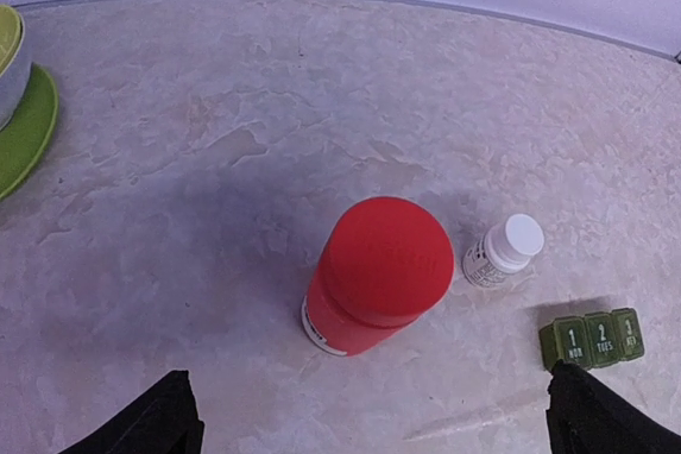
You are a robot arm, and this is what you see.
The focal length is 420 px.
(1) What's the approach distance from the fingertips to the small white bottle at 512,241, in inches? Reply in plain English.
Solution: Projected onto the approach axis, the distance from the fingertips to the small white bottle at 512,241 comes to 5.4 in.
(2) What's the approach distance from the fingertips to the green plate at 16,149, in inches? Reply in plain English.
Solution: Projected onto the approach axis, the distance from the fingertips to the green plate at 16,149 comes to 6.5 in.
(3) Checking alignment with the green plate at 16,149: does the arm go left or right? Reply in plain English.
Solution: In the photo, the green plate at 16,149 is found to the left of the gripper.
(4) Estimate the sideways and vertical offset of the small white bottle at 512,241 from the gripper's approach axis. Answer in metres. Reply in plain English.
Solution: To center the small white bottle at 512,241 on the tool axis, the gripper moves 0.086 m to the right and 0.046 m down.
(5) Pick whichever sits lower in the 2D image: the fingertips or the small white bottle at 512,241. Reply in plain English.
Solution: The fingertips are lower in the 2D image.
